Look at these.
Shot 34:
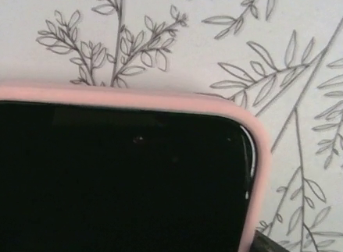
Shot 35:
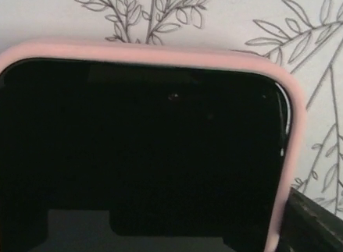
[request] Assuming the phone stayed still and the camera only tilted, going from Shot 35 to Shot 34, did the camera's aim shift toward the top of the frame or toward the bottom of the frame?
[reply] toward the top of the frame
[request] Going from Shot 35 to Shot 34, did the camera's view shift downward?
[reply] no
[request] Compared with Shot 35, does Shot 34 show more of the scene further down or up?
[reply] up
